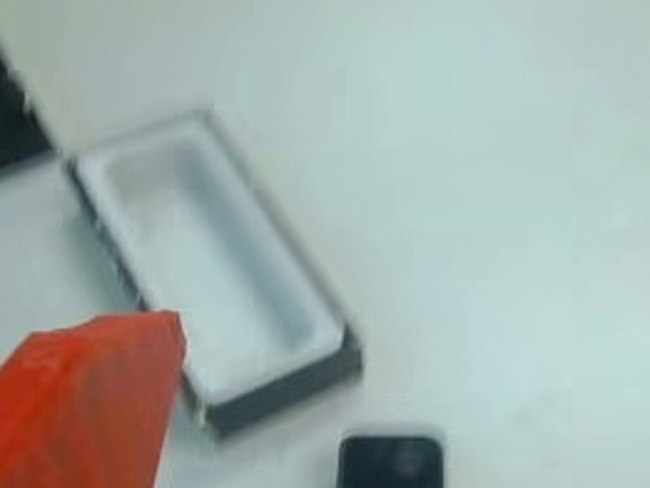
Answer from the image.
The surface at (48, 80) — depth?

305 millimeters

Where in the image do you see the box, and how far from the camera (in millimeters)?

(207, 272), 243 millimeters

